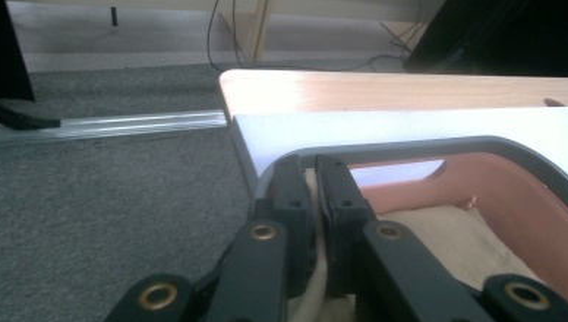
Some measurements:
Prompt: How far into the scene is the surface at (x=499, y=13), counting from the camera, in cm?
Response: About 130.8 cm.

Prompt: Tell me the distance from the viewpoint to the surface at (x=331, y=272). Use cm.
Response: About 8.5 cm.

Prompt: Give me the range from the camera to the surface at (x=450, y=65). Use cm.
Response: About 151.9 cm.

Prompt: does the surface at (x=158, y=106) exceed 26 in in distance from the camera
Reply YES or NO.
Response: YES.

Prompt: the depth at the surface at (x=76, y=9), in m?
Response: About 1.427 m.

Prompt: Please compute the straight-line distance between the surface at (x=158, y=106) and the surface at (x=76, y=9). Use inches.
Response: About 28.3 in.

